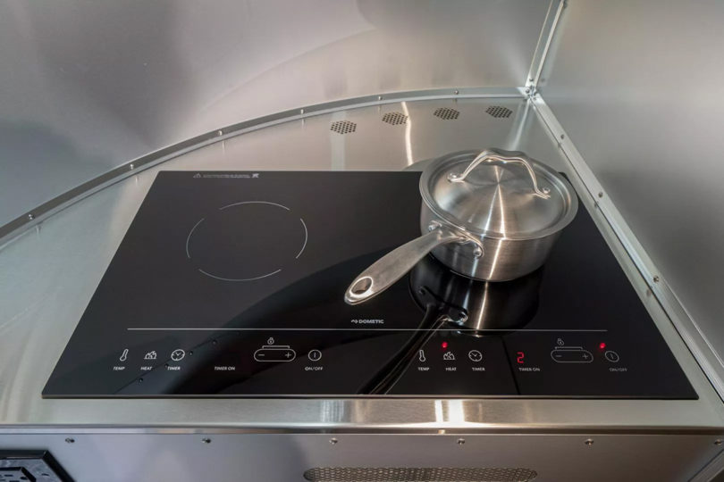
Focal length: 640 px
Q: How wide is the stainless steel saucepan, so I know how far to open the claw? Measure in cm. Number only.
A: 15.0
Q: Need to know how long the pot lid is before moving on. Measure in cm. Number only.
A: 17.6
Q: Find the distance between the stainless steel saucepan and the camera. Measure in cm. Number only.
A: 68.2
